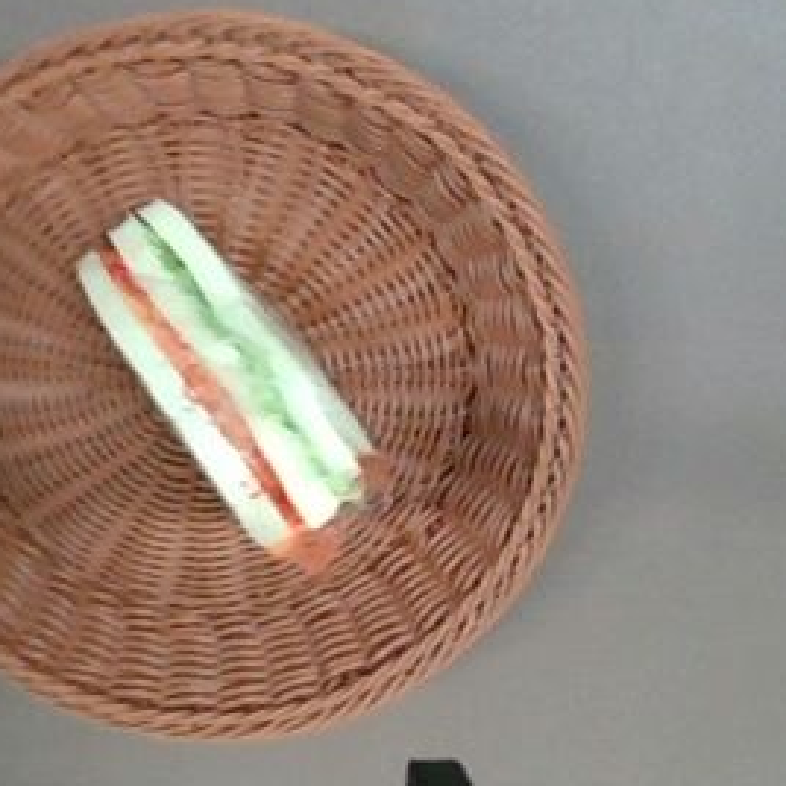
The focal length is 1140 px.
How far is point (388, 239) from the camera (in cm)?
45.7
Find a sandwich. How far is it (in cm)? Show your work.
Location: (233, 388)
Edges: (167, 418), (289, 331)
Size in the image = sqrt((289 - 167)^2 + (418 - 331)^2) = 150 px
Actual size ≈ 5.3 cm
Distance = focal length * actual size / size in the image = 1140 * 5.3 / 150 = 40.3 cm
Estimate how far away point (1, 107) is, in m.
0.411
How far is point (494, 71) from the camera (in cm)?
45.2
